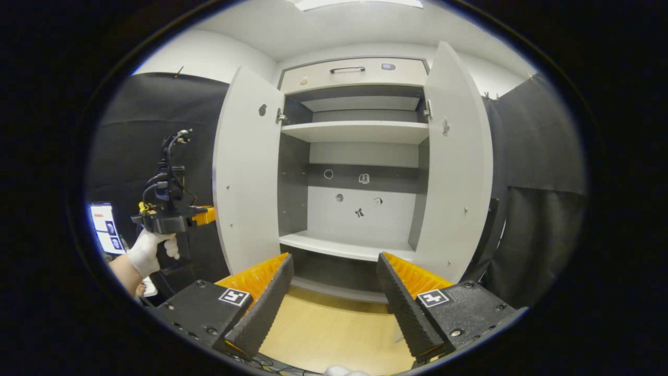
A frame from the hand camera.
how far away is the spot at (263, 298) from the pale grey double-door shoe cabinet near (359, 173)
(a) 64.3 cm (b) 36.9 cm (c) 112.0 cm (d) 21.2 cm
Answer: a
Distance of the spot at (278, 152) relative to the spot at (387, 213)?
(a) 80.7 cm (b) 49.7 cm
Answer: b
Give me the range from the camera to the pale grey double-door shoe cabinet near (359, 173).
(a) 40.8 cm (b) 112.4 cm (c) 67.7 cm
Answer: c
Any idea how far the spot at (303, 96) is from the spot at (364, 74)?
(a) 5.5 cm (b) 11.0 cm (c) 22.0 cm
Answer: c
